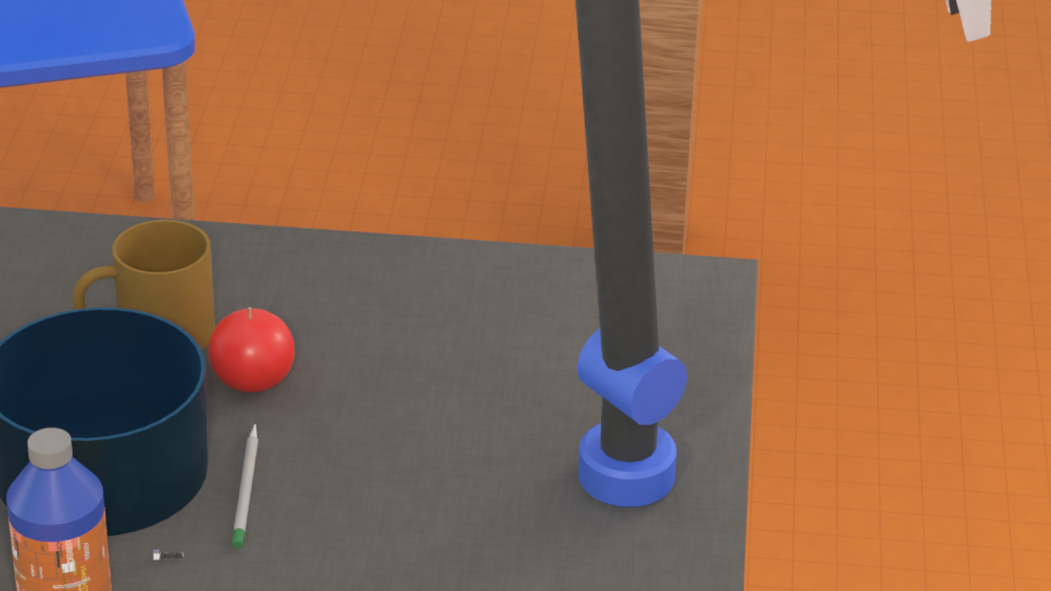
- Could you estimate how far the pot at (107, 396) is from the camera?
- 7.2 ft, roughly.
- Estimate how far from the lens the mug at (161, 275) is.
- 7.3 ft.
- Along the viewing direction, how far away is pixel (582, 369)?
- About 6.8 ft.
- Where along the depth axis is the pen at (245, 490), counting from the camera?
- Depth: 6.9 ft.
- I'm trying to figure out if the bolt at (166, 555) or pixel (972, 300) is closer to the camera. Which?
- The bolt at (166, 555) is closer to the camera.
